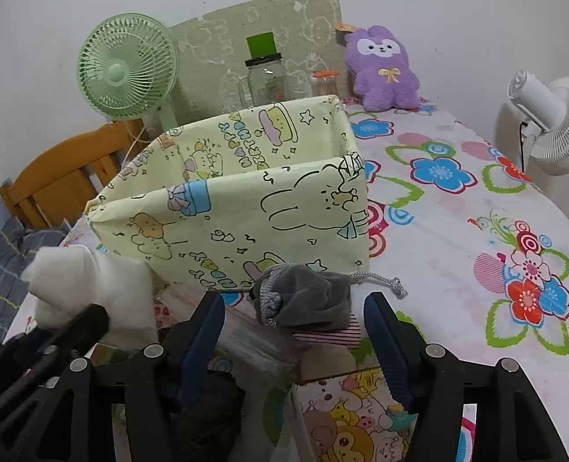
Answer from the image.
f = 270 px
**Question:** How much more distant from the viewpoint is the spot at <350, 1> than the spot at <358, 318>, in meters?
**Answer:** 0.267 m.

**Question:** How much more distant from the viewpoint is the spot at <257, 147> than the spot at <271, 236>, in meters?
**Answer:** 0.114 m.

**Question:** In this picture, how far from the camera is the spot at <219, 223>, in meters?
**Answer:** 0.157 m.

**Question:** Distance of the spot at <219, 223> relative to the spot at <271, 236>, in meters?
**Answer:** 0.032 m.

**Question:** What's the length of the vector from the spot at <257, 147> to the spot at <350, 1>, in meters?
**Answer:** 0.481 m.

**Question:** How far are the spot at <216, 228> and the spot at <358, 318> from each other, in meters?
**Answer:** 0.106 m.

